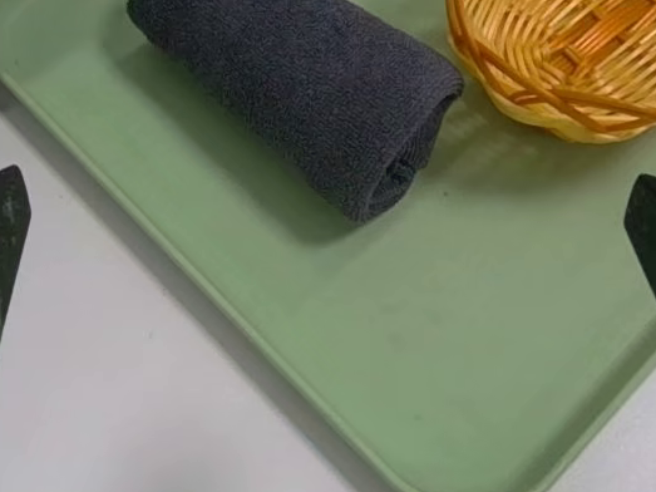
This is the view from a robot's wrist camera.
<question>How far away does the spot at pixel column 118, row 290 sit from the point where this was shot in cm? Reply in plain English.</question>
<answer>Around 26.9 centimeters.</answer>
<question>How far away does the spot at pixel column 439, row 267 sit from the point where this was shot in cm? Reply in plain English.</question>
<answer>Around 27.7 centimeters.</answer>
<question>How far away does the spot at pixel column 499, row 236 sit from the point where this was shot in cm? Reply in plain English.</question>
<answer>Around 28.3 centimeters.</answer>
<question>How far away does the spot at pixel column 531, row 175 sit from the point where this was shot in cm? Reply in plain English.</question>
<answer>Around 29.4 centimeters.</answer>
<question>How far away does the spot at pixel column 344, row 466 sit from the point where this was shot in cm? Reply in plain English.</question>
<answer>Around 25.2 centimeters.</answer>
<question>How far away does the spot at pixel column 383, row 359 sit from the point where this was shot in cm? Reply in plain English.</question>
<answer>Around 26.4 centimeters.</answer>
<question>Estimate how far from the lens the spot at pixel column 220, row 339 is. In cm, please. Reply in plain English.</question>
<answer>26.5 centimeters.</answer>
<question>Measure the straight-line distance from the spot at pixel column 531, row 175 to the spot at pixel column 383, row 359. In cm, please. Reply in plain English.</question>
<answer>I'd say 8.8 centimeters.</answer>
